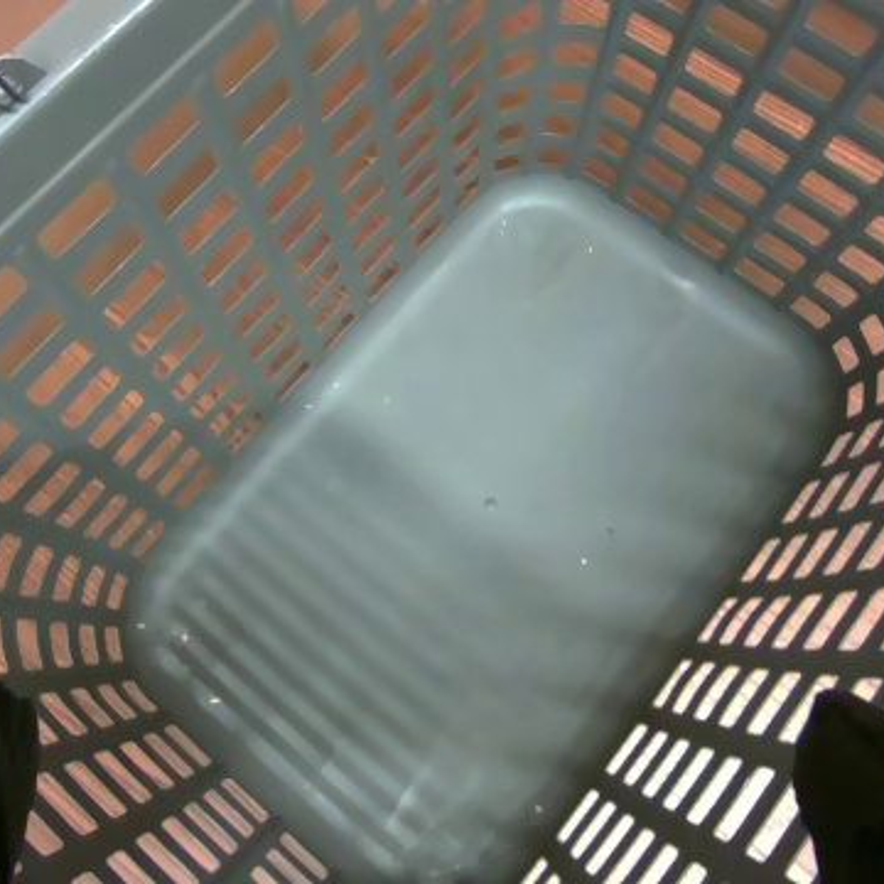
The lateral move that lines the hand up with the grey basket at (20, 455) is 117 millimeters left.
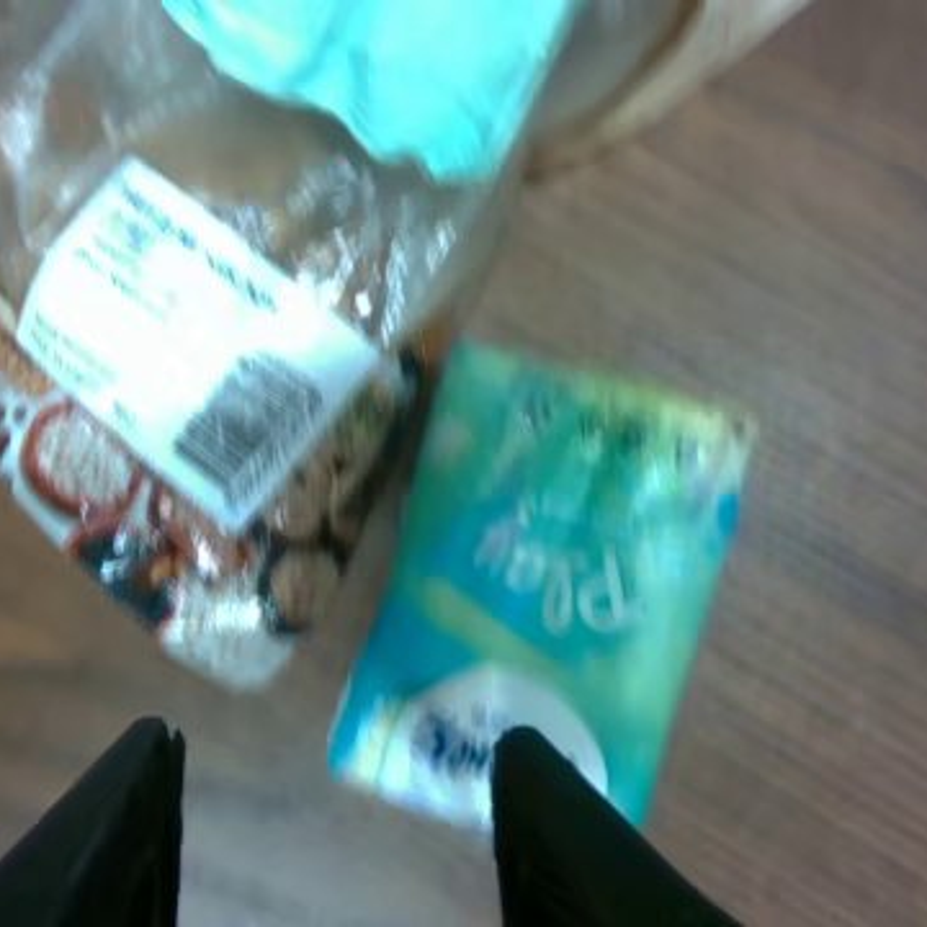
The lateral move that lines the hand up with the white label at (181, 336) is 28 millimeters left.
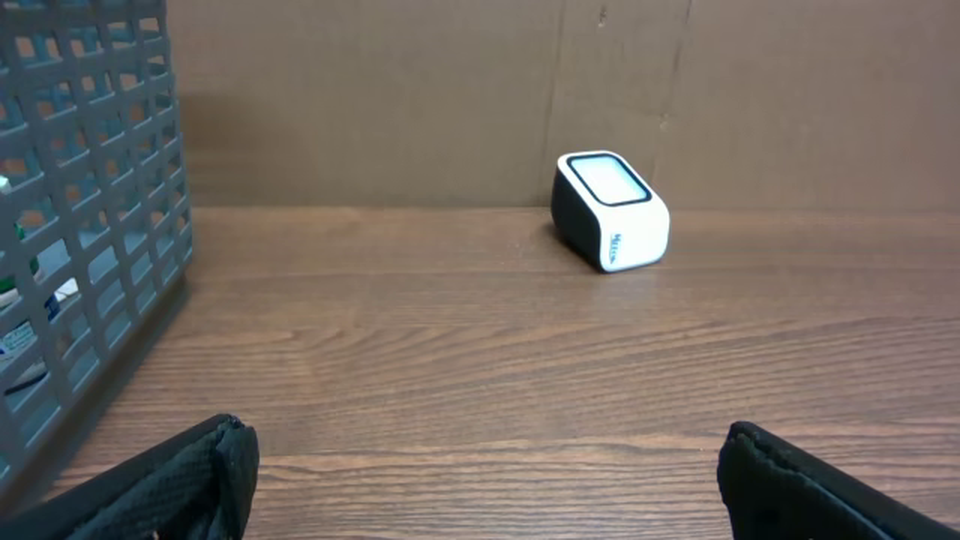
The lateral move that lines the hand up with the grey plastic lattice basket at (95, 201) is 211 millimeters left.
